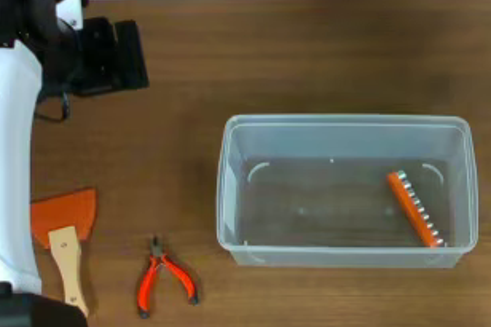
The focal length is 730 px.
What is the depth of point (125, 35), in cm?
71.5
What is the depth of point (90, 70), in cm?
68.7
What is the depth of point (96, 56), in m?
0.688
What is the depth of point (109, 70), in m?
0.687
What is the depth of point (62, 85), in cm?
67.0
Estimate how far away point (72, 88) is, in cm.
68.7
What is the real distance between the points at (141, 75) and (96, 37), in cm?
5.3
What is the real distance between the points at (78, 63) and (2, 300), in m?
0.278
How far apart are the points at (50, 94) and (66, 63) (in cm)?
6.6
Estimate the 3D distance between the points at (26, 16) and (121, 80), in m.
0.177
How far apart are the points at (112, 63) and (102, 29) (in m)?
0.033
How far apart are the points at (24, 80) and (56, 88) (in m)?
0.172
